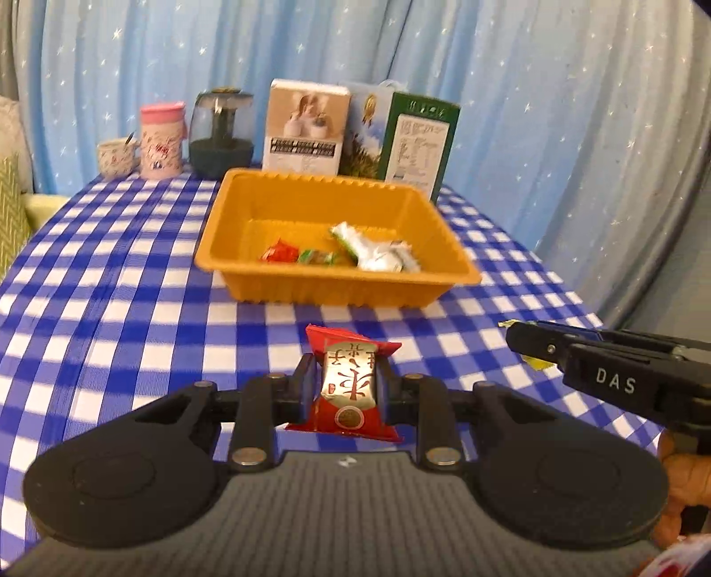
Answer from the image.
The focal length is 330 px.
<question>hey which is further back, the surface at (119, 148) or the red snack packet located at (349, 384)
[A] the red snack packet located at (349, 384)
[B] the surface at (119, 148)</question>
<answer>[B]</answer>
<question>Is the orange tray located at (337, 284) farther from the camera than the surface at (165, 81), or is it the other way around?
[A] the surface at (165, 81)
[B] the orange tray located at (337, 284)</question>
<answer>[A]</answer>
<question>I'd like the distance from the camera to the checked tablecloth located at (111, 288).
[A] 29 centimeters
[B] 7 centimeters
[C] 14 centimeters
[D] 3 centimeters</question>
<answer>[A]</answer>
<question>ok so the surface at (231, 373) and the surface at (423, 334), which one is further away from the camera in this shot
[A] the surface at (423, 334)
[B] the surface at (231, 373)</question>
<answer>[A]</answer>
<question>Where along the depth axis is the surface at (109, 61), counting from the camera?
[A] 60 centimeters
[B] 100 centimeters</question>
<answer>[A]</answer>
<question>what depth is the surface at (262, 21) at
[A] 117 centimeters
[B] 61 centimeters</question>
<answer>[B]</answer>
<question>I want to know how far the surface at (130, 80) is from the camera.
[A] 140 centimeters
[B] 67 centimeters</question>
<answer>[B]</answer>
